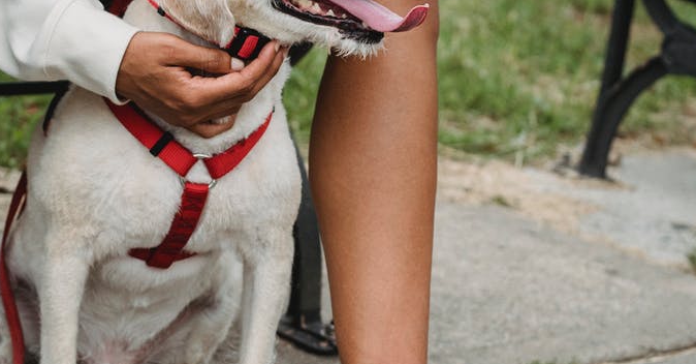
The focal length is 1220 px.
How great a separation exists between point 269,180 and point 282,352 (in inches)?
26.4

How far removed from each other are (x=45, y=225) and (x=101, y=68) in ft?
1.22

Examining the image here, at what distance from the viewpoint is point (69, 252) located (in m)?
1.92

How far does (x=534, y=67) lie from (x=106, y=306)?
137 inches

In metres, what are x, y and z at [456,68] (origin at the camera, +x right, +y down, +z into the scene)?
(0.45, -0.47, 5.05)

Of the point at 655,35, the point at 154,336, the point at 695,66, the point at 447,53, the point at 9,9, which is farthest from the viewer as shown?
the point at 655,35

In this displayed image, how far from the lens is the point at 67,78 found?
1.80m

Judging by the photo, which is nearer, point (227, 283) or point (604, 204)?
point (227, 283)

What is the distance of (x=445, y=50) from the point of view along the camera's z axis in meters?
5.19

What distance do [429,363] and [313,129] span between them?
67cm

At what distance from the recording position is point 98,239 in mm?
1914

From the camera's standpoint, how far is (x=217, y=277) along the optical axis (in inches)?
85.6

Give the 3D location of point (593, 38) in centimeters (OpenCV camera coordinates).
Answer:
(116, -68, 583)

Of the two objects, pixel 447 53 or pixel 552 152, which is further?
pixel 447 53

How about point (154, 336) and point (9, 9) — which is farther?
point (154, 336)

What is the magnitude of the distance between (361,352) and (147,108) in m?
0.51

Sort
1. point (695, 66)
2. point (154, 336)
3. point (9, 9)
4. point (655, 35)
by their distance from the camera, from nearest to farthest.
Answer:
point (9, 9) → point (154, 336) → point (695, 66) → point (655, 35)

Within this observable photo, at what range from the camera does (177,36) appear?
5.94 ft

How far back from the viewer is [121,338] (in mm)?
2150

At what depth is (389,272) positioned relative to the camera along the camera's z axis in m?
1.95

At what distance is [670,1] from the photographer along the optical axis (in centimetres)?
644

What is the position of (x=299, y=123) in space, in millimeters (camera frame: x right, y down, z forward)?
(-159, -193, 4027)

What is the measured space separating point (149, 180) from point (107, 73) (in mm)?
198
